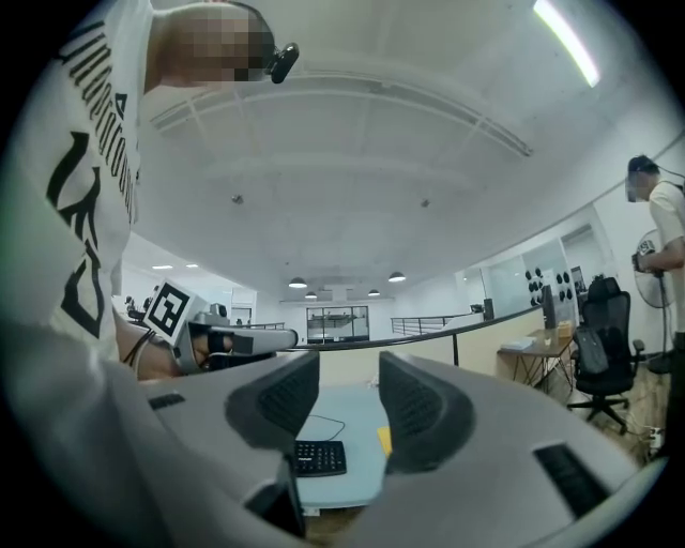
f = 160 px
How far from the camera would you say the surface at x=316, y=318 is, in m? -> About 6.93 m.
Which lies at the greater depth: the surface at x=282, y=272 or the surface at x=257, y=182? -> The surface at x=282, y=272.
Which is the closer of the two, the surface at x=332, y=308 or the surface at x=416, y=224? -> The surface at x=416, y=224.
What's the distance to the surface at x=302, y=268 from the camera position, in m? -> About 5.68 m.
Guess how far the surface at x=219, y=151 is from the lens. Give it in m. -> About 1.72 m.
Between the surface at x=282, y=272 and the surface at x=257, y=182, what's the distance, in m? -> About 3.50 m.
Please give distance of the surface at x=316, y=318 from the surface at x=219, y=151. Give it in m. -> About 6.56 m.
